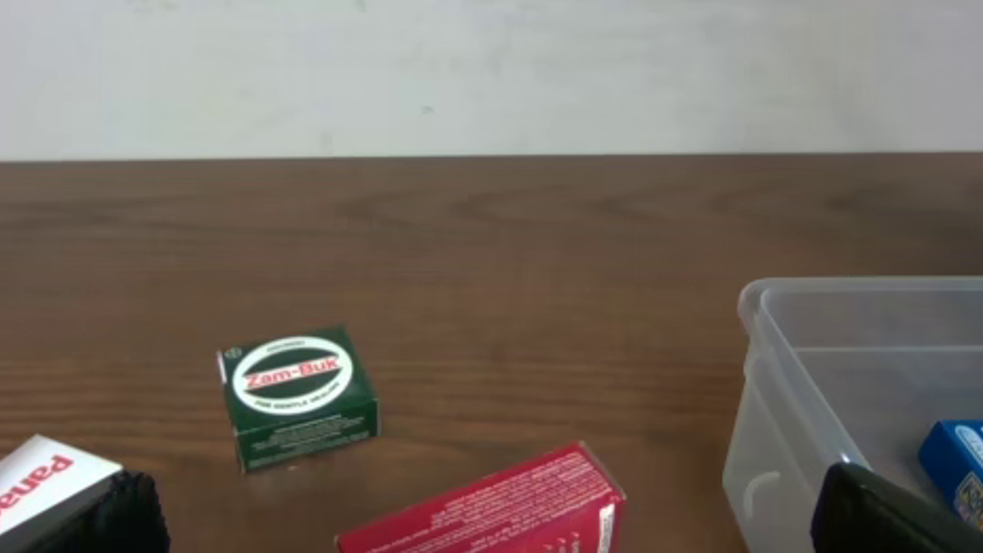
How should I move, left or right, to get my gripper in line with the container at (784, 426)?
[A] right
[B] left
A

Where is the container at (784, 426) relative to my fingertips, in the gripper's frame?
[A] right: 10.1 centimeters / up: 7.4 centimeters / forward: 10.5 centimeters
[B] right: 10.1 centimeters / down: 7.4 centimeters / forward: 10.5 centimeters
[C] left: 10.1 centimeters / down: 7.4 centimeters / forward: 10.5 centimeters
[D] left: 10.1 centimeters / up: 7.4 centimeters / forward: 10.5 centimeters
B

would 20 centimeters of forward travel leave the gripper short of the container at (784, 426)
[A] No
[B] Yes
A

